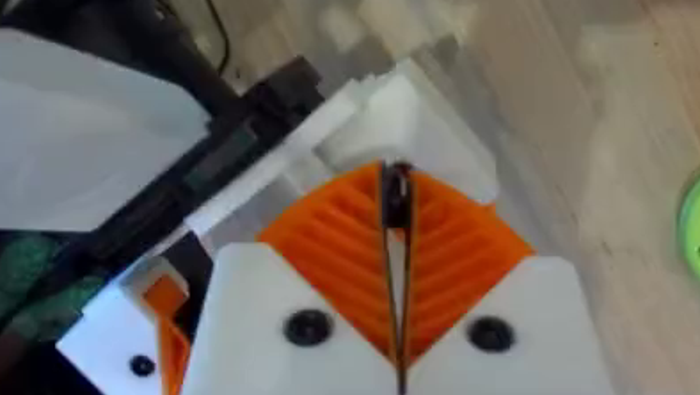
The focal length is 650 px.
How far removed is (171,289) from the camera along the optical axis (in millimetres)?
267

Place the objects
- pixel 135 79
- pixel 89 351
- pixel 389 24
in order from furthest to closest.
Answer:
pixel 389 24
pixel 89 351
pixel 135 79

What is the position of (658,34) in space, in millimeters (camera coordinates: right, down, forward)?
(170, -90, 344)

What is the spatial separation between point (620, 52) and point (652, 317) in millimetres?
168

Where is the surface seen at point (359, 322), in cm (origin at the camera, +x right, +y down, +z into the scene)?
(0.2, 2.9, 15.1)

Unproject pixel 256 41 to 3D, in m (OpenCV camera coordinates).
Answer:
(-0.056, -0.095, 0.393)

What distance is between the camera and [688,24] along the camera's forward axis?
0.339m

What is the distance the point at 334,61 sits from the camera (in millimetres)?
387

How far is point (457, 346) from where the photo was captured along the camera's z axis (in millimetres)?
141

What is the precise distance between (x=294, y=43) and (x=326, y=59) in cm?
2.2

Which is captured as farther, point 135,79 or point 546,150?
point 546,150

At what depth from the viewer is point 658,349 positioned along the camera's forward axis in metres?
0.408

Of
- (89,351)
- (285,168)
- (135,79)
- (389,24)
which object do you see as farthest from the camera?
(389,24)

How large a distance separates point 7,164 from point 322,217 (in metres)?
0.080

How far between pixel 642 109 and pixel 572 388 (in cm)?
27.7

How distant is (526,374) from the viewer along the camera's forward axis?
13.3cm

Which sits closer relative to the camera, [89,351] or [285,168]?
[285,168]

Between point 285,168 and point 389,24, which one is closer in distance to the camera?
point 285,168

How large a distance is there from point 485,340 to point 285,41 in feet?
0.936

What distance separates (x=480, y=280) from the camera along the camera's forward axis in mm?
159

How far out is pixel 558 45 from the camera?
357 mm

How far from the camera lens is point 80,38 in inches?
8.07

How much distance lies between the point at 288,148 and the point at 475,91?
7.93 inches
